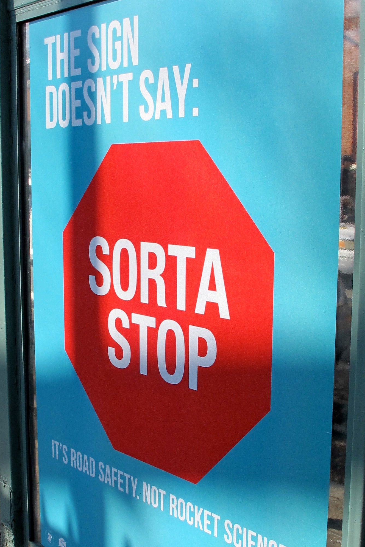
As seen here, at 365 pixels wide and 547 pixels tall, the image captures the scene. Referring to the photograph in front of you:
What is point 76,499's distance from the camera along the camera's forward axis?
10.7ft

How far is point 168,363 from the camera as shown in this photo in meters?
2.74

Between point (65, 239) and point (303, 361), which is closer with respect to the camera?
point (303, 361)

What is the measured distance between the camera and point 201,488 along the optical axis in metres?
2.63

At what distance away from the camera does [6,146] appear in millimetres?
3471

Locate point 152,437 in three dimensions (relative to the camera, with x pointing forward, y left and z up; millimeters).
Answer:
(2832, 103, -574)

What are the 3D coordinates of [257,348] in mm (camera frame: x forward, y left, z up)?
(2404, -218, -221)

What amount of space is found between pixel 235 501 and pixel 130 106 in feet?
4.47

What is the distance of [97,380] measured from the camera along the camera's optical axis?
310 cm

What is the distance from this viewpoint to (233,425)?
8.20ft

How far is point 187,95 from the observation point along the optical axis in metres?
2.60

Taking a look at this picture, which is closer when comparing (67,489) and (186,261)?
(186,261)

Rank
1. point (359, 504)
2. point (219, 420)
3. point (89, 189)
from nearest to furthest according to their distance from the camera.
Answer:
point (359, 504)
point (219, 420)
point (89, 189)

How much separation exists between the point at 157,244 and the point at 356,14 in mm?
1014

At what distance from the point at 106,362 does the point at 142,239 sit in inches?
20.7

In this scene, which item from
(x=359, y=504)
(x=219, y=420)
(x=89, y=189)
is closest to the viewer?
(x=359, y=504)

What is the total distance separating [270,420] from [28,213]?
1.57m

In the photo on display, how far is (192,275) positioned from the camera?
2.62 metres

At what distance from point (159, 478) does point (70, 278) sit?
880 mm

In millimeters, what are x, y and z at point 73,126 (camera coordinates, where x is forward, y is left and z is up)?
(3127, 415, 562)

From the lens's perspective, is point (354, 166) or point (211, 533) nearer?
point (354, 166)

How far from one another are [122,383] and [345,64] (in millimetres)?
1416

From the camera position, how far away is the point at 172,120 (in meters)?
2.66
